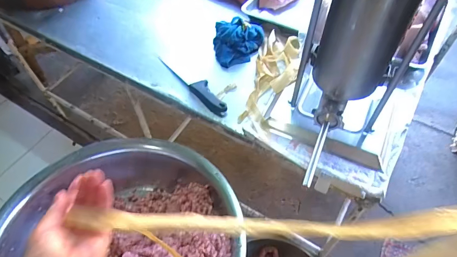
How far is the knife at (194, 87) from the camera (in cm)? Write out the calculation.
Opposite edges: (165, 58), (223, 116)
True size across the view ≈ 23.5 cm
Size in the image = sqrt((223 - 165)^2 + (116 - 58)^2) = 82 px
Focal length ≈ 320 px
Distance = focal length * true size / size in the image = 320 * 23.5 / 82 = 91.7 cm
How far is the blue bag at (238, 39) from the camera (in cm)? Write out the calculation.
Opposite edges: (238, 16), (238, 64)
True size across the view ≈ 14.6 cm
Size in the image = 64 - 16 = 48 px
Distance = focal length * true size / size in the image = 320 * 14.6 / 48 = 97.3 cm
